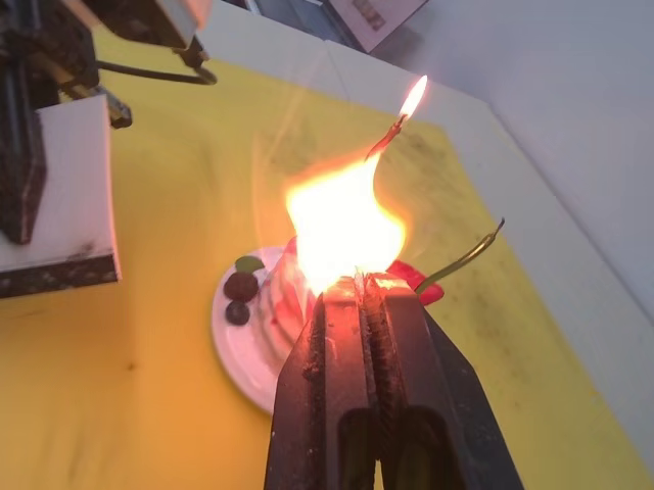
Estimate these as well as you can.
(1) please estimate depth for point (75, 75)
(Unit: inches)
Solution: Close to 6.9 inches.
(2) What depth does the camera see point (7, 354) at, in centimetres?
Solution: 17.5 centimetres.
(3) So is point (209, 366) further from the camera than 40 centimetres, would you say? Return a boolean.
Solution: False
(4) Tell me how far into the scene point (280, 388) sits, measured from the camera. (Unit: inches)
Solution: The camera is 2.5 inches from point (280, 388).
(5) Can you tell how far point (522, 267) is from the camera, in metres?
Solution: That's 0.470 metres.
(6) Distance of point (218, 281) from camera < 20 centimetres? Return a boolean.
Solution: False
